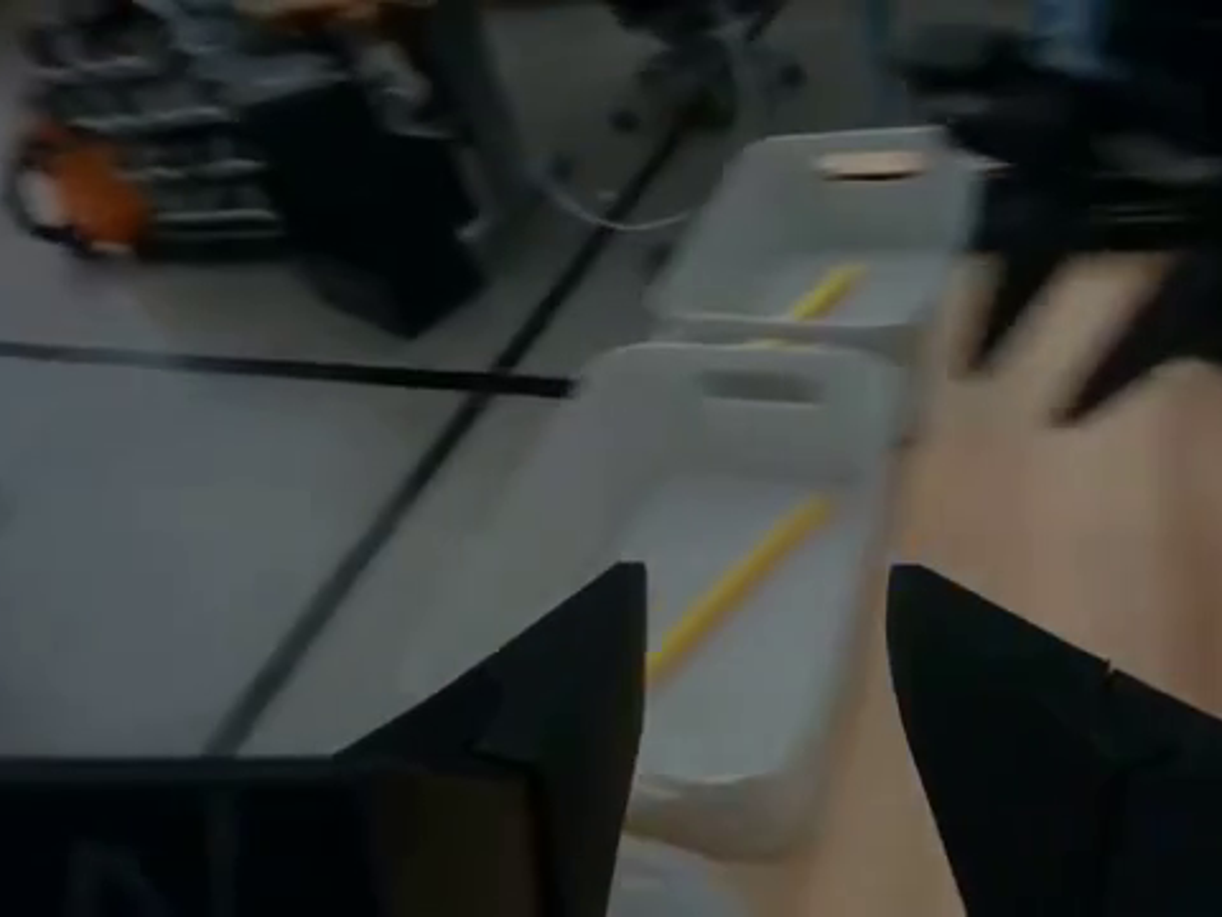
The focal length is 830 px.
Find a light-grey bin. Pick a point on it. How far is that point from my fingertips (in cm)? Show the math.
Where the fingertips would meet: at (784, 610), depth: about 11.0 cm
Light-grey bin: at (790, 220), depth: about 54.6 cm
Forward = object depth - fingertip depth = 54.6 - 11.0 = 43.6 cm
Right of the fingertips: about 4.5 cm
Down from the fingertips: about -18.2 cm
Total distance = sqrt(forward^2 + right^2 + down^2) = sqrt(43.6^2 + 4.5^2 + (-18.2)^2) = 47.5 cm
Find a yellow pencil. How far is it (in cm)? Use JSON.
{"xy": [739, 582], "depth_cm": 37.1}
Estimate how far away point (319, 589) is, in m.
1.600
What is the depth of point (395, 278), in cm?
209.8
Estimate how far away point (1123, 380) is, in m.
0.233
